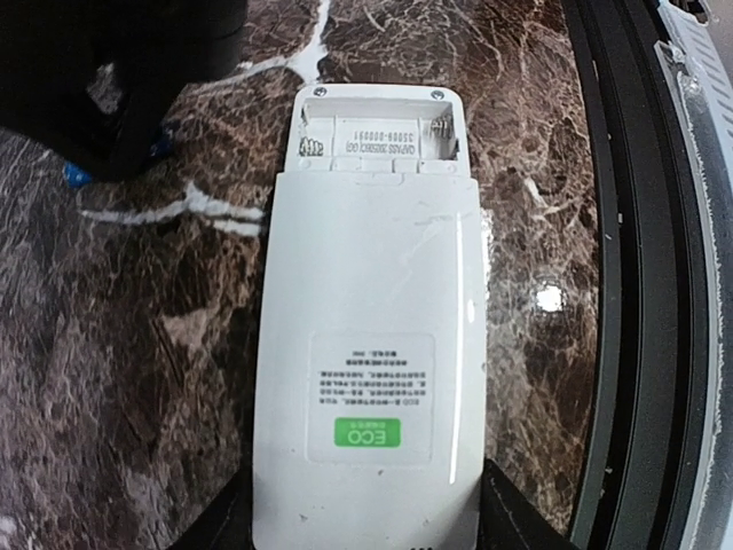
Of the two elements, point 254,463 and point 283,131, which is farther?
point 283,131

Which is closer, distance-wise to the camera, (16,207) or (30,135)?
(30,135)

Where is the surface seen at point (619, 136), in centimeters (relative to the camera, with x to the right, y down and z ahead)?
(10.7, -5.7, 12.9)

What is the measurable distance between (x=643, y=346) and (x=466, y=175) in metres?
0.085

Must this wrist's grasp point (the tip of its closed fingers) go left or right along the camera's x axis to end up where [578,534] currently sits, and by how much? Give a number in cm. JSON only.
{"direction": "right", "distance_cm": 3.9}

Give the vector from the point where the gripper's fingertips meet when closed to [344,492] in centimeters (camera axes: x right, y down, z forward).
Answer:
(-0.5, -0.6, -1.3)

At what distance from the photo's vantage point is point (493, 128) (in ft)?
0.414

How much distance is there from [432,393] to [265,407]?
38mm

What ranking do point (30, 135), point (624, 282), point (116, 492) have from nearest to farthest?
point (30, 135)
point (116, 492)
point (624, 282)

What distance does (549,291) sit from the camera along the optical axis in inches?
4.42

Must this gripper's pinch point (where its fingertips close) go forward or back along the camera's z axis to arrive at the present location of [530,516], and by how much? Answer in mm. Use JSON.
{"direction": "back", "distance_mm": 21}

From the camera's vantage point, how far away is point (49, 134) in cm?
7.6

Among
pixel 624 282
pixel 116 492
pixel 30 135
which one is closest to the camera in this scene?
pixel 30 135

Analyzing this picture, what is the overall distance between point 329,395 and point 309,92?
8.8cm

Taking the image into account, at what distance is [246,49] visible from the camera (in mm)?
133

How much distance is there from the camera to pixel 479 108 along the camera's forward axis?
128mm

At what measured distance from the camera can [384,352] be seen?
87 mm

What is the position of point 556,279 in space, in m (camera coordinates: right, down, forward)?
(0.063, 0.001, 0.113)

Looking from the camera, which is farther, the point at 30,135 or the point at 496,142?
the point at 496,142

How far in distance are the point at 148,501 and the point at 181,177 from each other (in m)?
0.103

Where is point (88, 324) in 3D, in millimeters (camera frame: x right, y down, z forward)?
(-86, 16, 105)

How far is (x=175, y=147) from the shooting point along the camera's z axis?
12.1 centimetres

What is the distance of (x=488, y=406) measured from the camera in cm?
10.3

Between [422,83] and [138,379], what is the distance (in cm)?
13.8

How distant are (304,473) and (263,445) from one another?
0.011 meters

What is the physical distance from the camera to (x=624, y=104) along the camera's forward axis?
13.3 cm

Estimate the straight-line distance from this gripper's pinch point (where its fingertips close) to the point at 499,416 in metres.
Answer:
0.042
